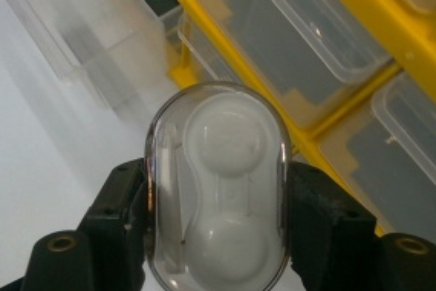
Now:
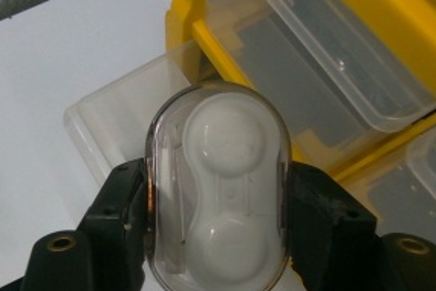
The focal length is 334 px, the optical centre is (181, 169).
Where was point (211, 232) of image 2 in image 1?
moved
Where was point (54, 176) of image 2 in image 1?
[1, 54]
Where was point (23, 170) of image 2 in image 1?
out of view
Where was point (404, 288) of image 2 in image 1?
on the gripper
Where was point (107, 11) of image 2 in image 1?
out of view
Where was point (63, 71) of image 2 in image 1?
out of view
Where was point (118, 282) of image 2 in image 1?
on the gripper
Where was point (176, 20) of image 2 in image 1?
out of view
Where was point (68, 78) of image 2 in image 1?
out of view
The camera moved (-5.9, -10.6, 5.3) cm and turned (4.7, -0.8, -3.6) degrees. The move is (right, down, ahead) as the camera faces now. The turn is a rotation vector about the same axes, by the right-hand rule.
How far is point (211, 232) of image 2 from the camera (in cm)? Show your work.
Same point in image 1: it moved, so can't triangulate
Depth: about 8.3 cm
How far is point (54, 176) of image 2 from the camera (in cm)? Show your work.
Same point in image 1: (1, 54)
Lens distortion: small
Without the rotation = (1, 54) rotated by (-4.7, 0.8, 3.6) degrees = (18, 74)
Parallax in y = 74 - 176 = -102 px
Pixels from centre = 74 - 169 = -95 px
Depth = (focal length * move down - pixels from centre * move ahead) / parallax = (334 * (-10.6) - (-95) * 5.3) / (-102) = (-3540.4 - (-503.5)) / (-102) = -3036.9 / (-102) = 29.8 cm
